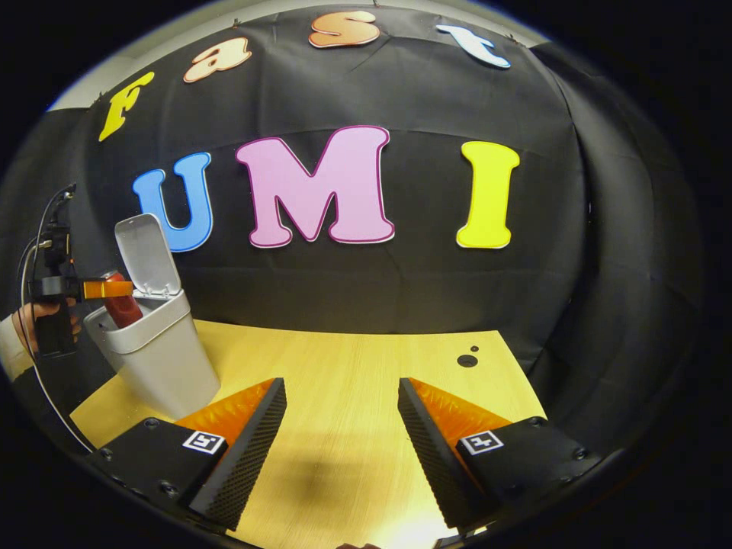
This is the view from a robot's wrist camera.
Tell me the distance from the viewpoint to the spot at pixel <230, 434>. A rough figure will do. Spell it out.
Three inches

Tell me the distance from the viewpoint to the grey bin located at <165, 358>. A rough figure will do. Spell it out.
Twelve inches

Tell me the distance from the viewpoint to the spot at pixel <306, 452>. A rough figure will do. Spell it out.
Twelve inches

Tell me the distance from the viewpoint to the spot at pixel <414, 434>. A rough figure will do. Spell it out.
Four inches

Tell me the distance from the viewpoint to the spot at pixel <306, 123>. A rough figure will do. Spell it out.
Seventeen inches

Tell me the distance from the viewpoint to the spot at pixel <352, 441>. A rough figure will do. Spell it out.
Thirteen inches

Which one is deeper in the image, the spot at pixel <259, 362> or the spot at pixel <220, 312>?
The spot at pixel <220, 312>

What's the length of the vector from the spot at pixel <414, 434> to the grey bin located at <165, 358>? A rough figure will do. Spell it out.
Seventeen inches

